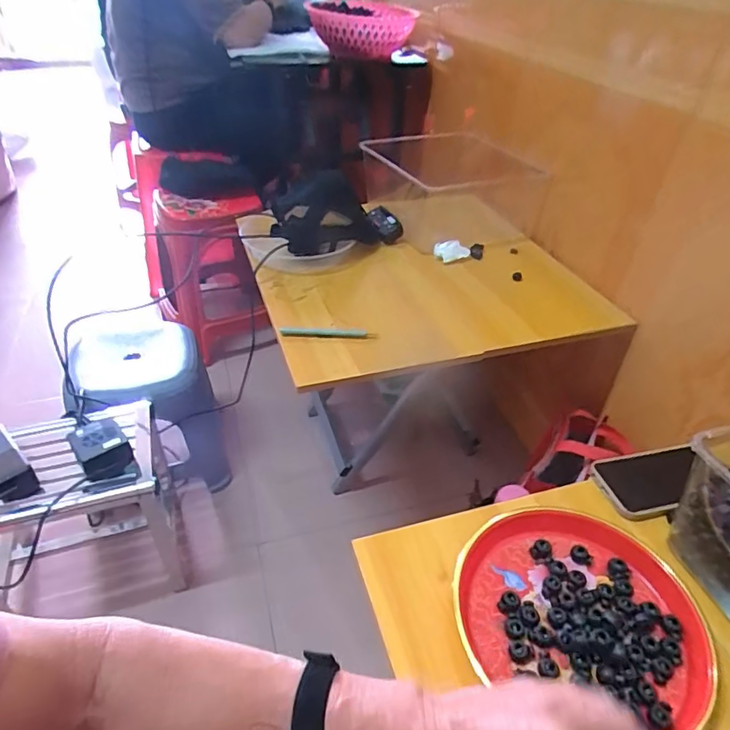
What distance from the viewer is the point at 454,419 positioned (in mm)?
1203

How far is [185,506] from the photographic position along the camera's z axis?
3.580 ft

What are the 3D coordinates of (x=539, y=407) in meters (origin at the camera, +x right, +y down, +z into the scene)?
(0.381, 0.092, 1.142)

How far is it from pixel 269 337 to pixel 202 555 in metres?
0.608

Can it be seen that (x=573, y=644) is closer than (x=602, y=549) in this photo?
Yes

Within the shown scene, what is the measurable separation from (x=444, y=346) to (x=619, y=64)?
23.07 inches

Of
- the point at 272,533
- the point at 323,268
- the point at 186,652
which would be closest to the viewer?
the point at 186,652

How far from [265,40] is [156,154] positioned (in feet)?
1.309

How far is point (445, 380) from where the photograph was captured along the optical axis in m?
1.159

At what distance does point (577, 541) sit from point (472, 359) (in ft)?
1.056

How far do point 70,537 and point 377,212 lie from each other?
824 millimetres

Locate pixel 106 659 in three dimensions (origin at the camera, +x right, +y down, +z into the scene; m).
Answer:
(-0.159, 0.182, 0.322)

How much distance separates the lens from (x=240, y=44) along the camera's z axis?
40.87 inches

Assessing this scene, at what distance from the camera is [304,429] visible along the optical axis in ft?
4.383

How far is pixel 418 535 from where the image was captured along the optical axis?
0.546 m

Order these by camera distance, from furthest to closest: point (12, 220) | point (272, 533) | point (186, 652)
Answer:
point (12, 220) > point (272, 533) > point (186, 652)

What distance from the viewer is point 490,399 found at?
1.163m

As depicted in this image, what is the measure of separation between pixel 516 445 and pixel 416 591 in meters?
0.740

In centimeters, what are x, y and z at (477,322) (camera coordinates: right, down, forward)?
(20.1, -7.6, 93.8)

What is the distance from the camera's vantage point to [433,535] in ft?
1.787

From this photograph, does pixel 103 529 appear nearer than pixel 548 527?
No

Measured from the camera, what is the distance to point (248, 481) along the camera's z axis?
46.69 inches

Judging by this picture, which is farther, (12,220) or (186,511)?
(12,220)
